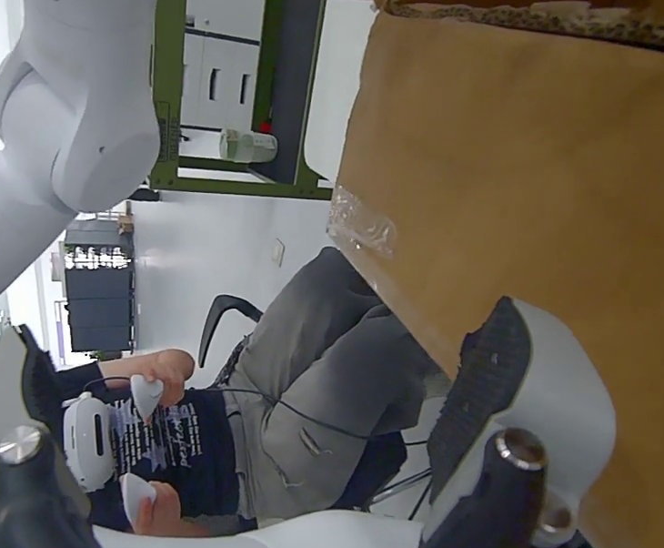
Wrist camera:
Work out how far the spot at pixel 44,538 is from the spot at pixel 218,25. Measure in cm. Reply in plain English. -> The segment joining the spot at pixel 44,538 and the spot at pixel 218,25 has a length of 196.3 centimeters.
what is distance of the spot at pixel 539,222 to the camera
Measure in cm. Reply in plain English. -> The spot at pixel 539,222 has a depth from the camera of 14.3 centimeters.
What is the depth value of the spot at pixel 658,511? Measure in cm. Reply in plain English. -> In this image, the depth of the spot at pixel 658,511 is roughly 11.0 centimeters.
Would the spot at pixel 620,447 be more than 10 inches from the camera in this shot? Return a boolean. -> false
